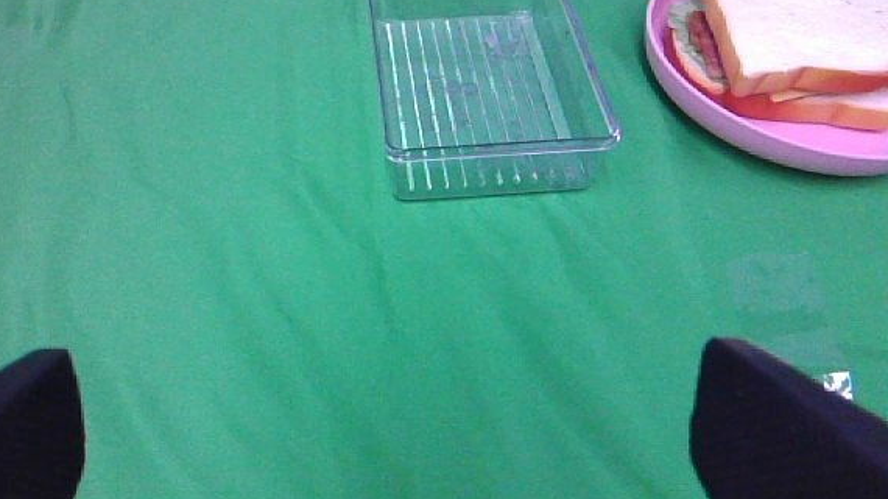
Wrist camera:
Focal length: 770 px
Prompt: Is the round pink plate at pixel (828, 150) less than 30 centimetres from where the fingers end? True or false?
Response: False

